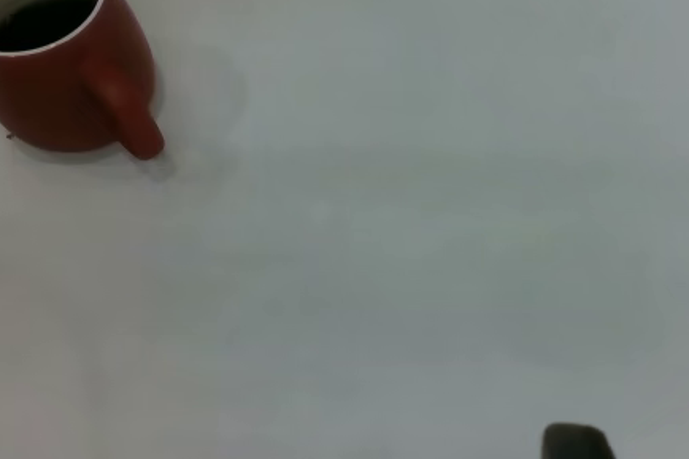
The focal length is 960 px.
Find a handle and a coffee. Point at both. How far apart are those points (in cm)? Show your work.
Handle: at (108, 83), depth ≈ 48.3 cm
Coffee: at (37, 26), depth ≈ 49.0 cm
Offset in the image plane ≈ 4.8 cm
Depth offset = 49.0 - 48.3 = 0.7 cm
Distance = √(offset in the image plane² + depth offset²) = √(4.8² + 0.7²) = 4.9 cm
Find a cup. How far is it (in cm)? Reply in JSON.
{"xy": [73, 91], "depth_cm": 48.4}
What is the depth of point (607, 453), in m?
0.472
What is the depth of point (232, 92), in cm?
57.6
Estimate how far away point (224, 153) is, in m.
0.556
